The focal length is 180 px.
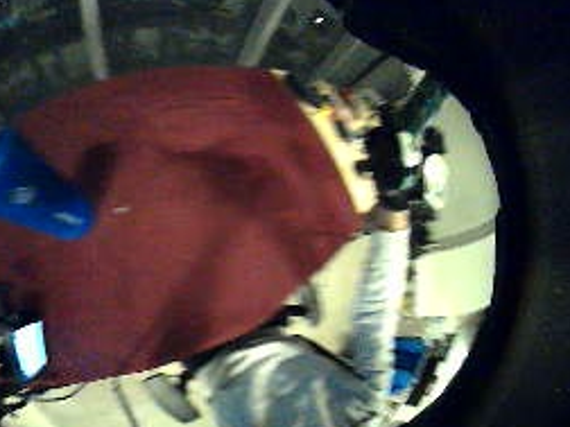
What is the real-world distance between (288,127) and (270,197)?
30.4 cm

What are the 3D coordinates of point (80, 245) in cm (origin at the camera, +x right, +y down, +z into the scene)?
(-34.5, 5.0, 16.0)

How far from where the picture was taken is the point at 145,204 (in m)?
0.26

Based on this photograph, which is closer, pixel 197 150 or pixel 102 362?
pixel 102 362

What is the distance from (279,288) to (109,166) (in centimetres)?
47.9

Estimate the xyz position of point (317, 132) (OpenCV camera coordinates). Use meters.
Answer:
(0.155, -0.334, 0.735)

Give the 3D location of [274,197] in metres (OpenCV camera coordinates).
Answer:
(-0.025, -0.042, 0.477)

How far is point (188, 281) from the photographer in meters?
0.28

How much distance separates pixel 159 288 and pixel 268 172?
389 mm

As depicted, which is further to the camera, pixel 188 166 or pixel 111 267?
pixel 188 166

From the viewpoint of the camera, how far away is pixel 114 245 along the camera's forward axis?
0.678 ft

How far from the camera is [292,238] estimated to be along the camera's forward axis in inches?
19.12

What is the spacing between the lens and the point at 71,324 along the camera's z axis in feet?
0.35

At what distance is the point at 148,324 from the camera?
213 millimetres

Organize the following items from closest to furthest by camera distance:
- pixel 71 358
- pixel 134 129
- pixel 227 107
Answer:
pixel 71 358 → pixel 134 129 → pixel 227 107

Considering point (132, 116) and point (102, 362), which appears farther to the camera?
point (132, 116)

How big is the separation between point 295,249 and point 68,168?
22.64 inches

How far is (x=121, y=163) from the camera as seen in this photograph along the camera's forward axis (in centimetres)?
24.3

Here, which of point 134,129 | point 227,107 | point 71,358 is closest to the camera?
point 71,358

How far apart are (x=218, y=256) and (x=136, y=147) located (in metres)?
0.30

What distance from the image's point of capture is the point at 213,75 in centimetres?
47.4

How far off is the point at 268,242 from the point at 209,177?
0.682 feet

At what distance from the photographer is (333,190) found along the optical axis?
2.217ft
